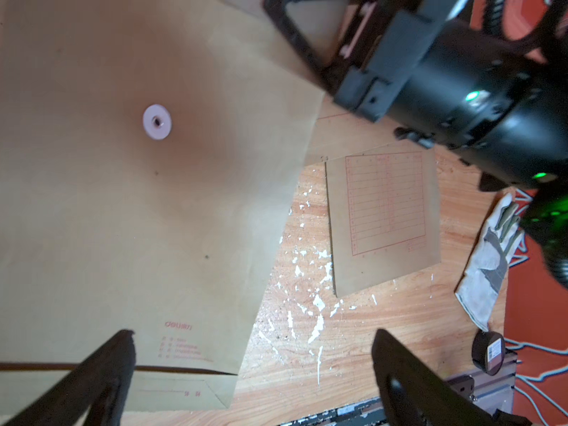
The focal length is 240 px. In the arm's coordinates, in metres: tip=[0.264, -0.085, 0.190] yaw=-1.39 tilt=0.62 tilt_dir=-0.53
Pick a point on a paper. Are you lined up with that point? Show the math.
Paper: at (383, 188)
Where the gripper would land if lowered straight down: (183, 255)
Offset right in the image ≈ 0.301 m
Offset up in the image ≈ 0.070 m
Image right, in the arm's axes = (cos(yaw), sin(yaw)) = (cos(-1.39), sin(-1.39)) = (0.180, -0.984)
Image up, in the arm's axes = (-sin(yaw), cos(yaw)) = (0.984, 0.180)
Move = offset right · image right + offset up · image up = 0.301 · (0.180, -0.984) + 0.070 · (0.984, 0.180) = (0.123, -0.284) m
Target = tip + move = (0.264, -0.085) + (0.123, -0.284) = (0.387, -0.369) m
Distance to move = √(0.123² + (-0.284)²) = 0.309 m
Lined up (within 0.02 m)? 0.309 ≥ 0.02, so no
